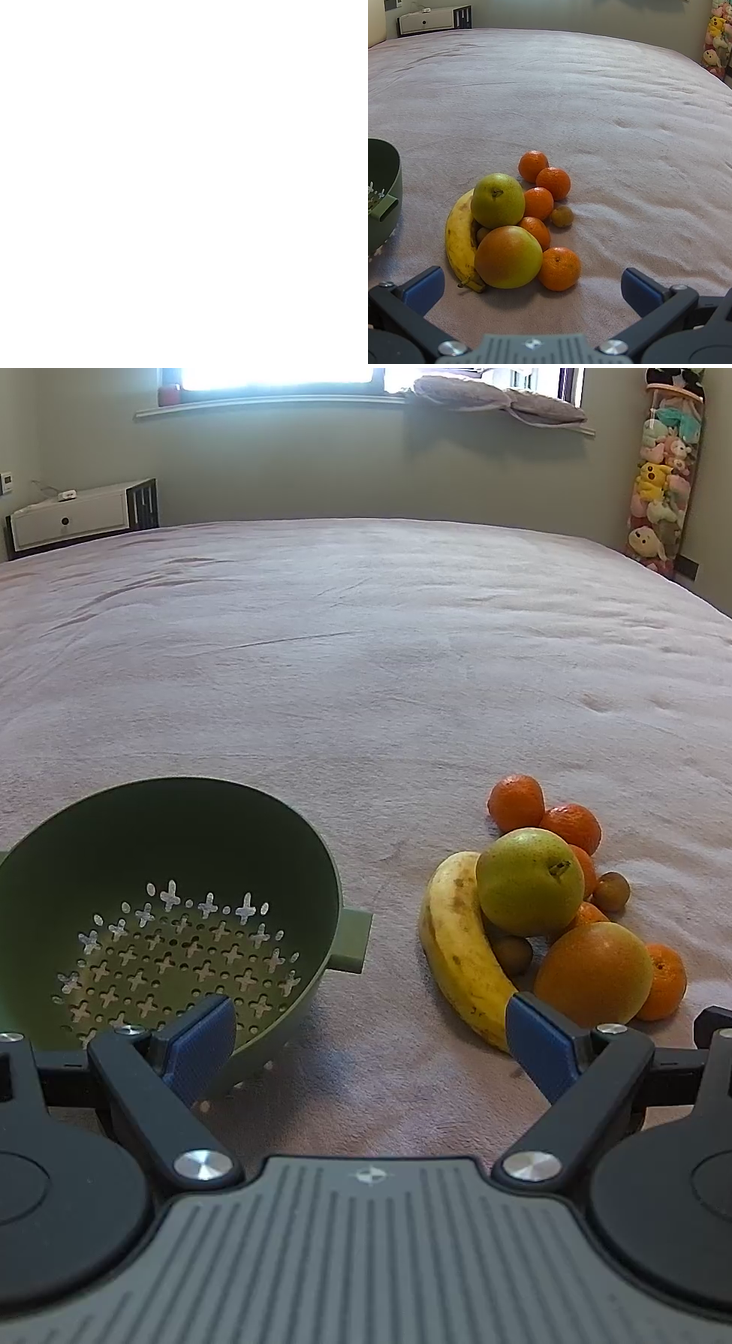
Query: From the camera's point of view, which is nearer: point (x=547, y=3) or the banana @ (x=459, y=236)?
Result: The banana @ (x=459, y=236).
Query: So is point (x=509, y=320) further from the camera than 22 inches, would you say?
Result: Nope.
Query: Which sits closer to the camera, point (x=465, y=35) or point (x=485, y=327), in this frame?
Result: Point (x=485, y=327).
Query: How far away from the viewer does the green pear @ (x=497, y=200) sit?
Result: About 11.0 inches.
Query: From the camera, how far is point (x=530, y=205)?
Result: About 13.2 inches.
